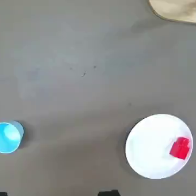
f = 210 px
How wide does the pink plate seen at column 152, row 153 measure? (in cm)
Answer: approx. 18.8 centimetres
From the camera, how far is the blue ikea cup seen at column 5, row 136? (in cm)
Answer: approx. 56.6 centimetres
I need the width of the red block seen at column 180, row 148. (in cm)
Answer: approx. 4.3 centimetres
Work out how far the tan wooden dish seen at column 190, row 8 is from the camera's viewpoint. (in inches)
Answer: approx. 19.9 inches
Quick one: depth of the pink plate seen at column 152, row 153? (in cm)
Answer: approx. 57.8 centimetres
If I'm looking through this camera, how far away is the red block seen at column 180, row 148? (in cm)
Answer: approx. 55.6 centimetres
